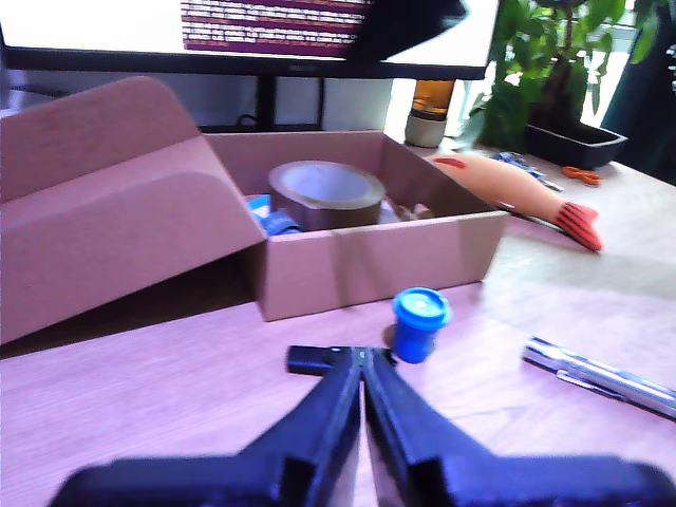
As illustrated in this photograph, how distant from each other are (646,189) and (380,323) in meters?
0.55

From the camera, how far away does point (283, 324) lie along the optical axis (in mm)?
334

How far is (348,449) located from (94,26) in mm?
513

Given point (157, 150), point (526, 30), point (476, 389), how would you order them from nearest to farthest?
point (476, 389) < point (157, 150) < point (526, 30)

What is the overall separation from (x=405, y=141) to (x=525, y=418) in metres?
0.56

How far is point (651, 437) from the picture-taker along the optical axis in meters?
0.29

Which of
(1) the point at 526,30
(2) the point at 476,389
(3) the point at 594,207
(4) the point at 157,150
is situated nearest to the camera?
(2) the point at 476,389

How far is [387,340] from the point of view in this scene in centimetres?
33.6

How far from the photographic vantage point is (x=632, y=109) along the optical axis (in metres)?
1.07

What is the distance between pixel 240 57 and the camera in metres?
0.54

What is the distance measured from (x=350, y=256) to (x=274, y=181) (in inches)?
5.30

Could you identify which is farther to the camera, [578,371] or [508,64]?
[508,64]

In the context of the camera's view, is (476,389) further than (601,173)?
No

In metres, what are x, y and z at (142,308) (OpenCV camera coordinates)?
(-0.142, 0.032, 0.329)

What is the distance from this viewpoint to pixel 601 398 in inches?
12.44

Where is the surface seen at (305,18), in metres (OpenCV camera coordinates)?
(-0.050, -0.278, 0.545)

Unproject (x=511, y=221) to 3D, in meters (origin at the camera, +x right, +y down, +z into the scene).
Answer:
(0.182, -0.047, 0.537)

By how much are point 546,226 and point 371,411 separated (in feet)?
1.60

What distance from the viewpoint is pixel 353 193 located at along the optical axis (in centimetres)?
43.1

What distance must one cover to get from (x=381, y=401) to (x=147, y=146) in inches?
15.52

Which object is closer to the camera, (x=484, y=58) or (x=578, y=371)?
(x=578, y=371)

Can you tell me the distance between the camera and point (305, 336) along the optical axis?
0.33 metres

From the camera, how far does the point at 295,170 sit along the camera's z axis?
45.0 cm
